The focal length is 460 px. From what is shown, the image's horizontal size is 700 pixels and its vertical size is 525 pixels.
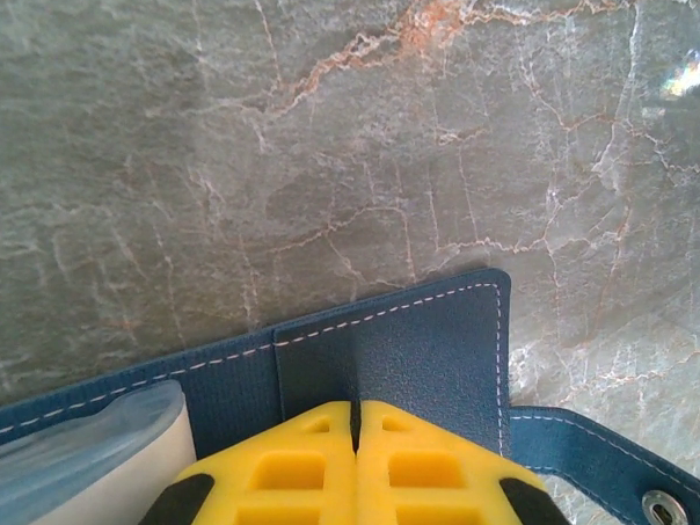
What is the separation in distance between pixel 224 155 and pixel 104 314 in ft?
0.102

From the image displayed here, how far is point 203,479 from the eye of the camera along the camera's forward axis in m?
0.062

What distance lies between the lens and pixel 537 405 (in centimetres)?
13.2

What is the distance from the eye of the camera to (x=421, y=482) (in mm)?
72

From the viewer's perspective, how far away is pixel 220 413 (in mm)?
81

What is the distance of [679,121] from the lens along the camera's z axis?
12.9 cm

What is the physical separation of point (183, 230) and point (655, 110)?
125 mm

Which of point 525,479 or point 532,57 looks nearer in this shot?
point 525,479

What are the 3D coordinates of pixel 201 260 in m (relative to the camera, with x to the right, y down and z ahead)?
(-0.025, 0.000, 0.075)

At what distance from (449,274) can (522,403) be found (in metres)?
0.053

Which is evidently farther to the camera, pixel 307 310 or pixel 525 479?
pixel 307 310

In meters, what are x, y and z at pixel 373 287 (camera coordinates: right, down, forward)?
(0.005, 0.005, 0.093)

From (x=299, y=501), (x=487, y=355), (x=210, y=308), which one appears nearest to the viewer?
(x=299, y=501)

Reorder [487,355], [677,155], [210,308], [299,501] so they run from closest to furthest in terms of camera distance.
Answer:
[299,501] < [210,308] < [487,355] < [677,155]

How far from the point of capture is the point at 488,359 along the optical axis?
0.366 ft

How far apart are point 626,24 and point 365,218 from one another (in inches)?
3.24

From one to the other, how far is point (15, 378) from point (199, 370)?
0.026 meters

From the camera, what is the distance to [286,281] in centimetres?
8.4

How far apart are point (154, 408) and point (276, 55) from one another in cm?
5.8

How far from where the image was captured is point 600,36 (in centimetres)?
10.5

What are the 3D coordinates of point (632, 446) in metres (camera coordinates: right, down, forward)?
(0.064, 0.042, 0.103)

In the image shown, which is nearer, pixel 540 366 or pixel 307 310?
pixel 307 310

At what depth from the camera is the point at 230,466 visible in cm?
6.6
